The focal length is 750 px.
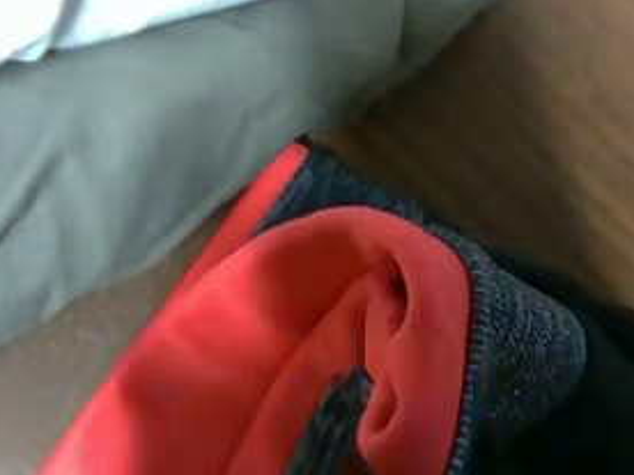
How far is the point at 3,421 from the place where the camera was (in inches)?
7.76

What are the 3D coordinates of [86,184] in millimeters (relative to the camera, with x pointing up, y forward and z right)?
(11, 164, -47)

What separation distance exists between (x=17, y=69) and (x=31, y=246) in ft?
0.118

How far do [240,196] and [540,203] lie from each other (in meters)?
0.100

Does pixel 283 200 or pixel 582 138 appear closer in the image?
pixel 283 200

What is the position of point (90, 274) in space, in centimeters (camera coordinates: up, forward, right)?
(-0.8, 17.5, -4.9)

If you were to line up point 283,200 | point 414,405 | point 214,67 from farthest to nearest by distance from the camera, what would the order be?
point 283,200 > point 214,67 > point 414,405

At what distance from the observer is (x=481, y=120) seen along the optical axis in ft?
0.783

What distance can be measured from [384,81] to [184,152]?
6.4 cm

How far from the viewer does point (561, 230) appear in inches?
9.38

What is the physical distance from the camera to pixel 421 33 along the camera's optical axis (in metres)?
0.206

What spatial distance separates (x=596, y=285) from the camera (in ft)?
0.779

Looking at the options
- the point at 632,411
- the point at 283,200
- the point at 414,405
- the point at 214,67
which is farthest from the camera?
the point at 632,411

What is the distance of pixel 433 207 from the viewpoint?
23.0 centimetres

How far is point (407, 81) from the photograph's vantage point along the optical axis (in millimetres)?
236

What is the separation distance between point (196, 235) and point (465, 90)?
0.320 ft

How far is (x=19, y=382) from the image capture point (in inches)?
7.85

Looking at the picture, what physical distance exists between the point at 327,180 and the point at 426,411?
12.4cm

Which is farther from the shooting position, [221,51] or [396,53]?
[396,53]

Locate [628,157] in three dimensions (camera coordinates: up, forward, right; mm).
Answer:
(28, 248, 109)

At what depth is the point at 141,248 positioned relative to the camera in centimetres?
18.2

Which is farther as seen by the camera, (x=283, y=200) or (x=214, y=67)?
(x=283, y=200)
